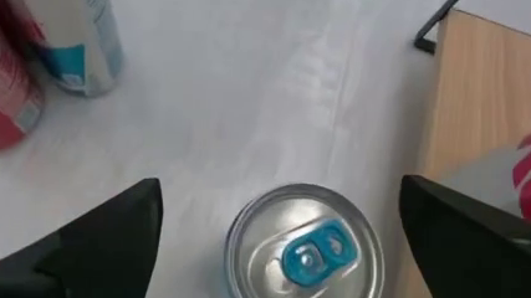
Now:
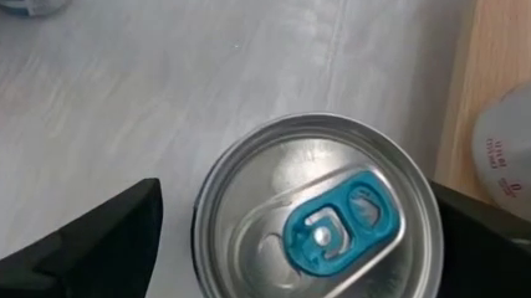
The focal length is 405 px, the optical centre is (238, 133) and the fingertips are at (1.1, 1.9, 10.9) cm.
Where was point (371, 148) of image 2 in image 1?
[338, 205]
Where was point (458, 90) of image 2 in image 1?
[423, 160]
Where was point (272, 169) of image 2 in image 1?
[275, 217]
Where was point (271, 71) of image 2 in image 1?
[277, 139]
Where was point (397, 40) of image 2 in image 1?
[379, 117]
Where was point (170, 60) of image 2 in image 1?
[194, 130]
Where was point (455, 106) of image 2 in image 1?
[421, 171]
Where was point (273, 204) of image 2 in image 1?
[275, 239]
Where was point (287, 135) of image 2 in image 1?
[285, 196]
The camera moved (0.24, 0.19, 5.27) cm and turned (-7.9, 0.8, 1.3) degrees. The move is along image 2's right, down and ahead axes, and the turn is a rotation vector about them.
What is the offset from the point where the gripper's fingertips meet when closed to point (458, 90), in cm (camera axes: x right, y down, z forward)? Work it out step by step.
Same point in image 1: (423, 160)
Lens distortion: small
With the camera's turn undone = (423, 160) rotated by (7.9, -0.8, -1.3) degrees = (416, 100)
Parallax in x = 416 - 458 = -42 px
Pixels from centre = 416 - 238 = 178 px
Depth = (focal length * move right - pixels from centre * move ahead) / parallax = (405 * 0.24 - 178 * 5.27) / (-42) = (97.2 - 938.06) / (-42) = -840.86 / (-42) = 20.0 cm
Right of the camera: about 11.0 cm
Down from the camera: about -2.2 cm
Offset = (right, down, depth) - fingertips = (11.0, -2.2, 20.0) - (1.1, 1.9, 10.9) = (9.9, -4.1, 9.1) cm
If I closed now, would that point be between the fingertips? no
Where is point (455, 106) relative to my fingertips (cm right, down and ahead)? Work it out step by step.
Same point in image 1: (421, 171)
Lens distortion: small
With the camera's turn undone = (421, 171) rotated by (7.9, -0.8, -1.3) degrees = (414, 111)
Parallax in x = 414 - 455 = -41 px
Pixels from centre = 414 - 238 = 176 px
Depth = (focal length * move right - pixels from centre * move ahead) / parallax = (405 * 0.24 - 176 * 5.27) / (-41) = (97.2 - 927.52) / (-41) = -830.32 / (-41) = 20.3 cm
Right of the camera = (x - centre x) * depth / focal length = (455 - 238) * 20.3 / 405 = 10.9 cm
Down from the camera = (y - centre y) * depth / focal length = (106 - 133) * 20.3 / 405 = -1.4 cm
Offset = (right, down, depth) - fingertips = (10.9, -1.4, 20.3) - (1.1, 1.9, 10.9) = (9.8, -3.3, 9.4) cm
If I closed now, would that point be between the fingertips? no
